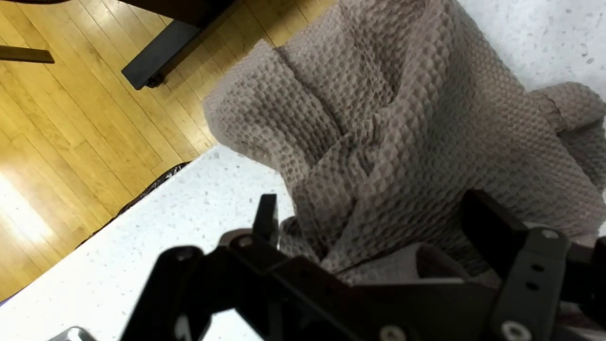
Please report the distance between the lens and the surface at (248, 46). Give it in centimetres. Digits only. 99.1
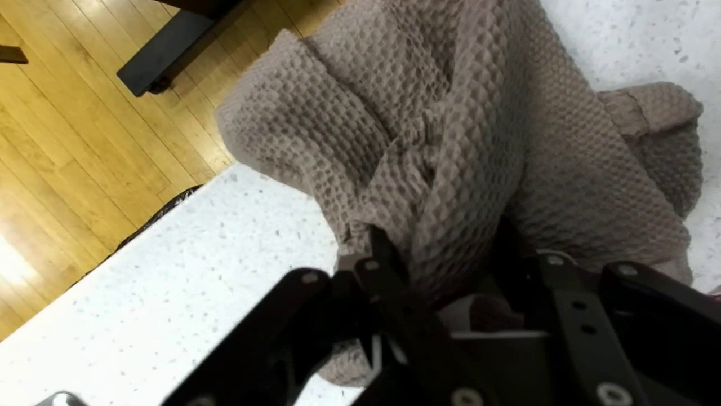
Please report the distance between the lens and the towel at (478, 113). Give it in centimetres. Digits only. 13.6
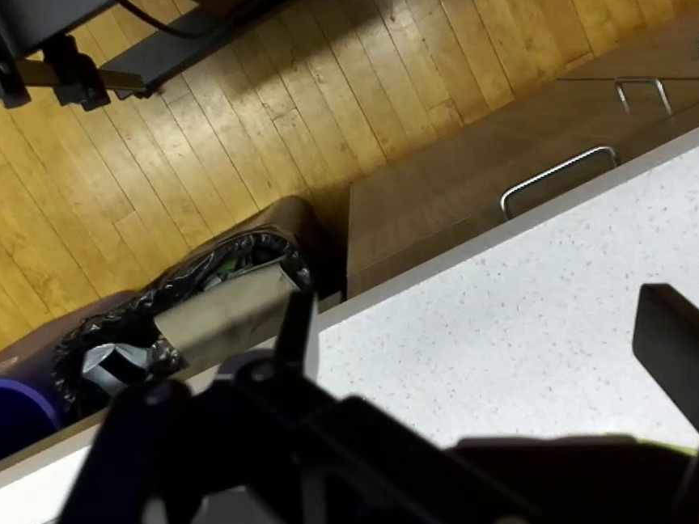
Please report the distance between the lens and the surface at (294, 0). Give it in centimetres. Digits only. 110.8
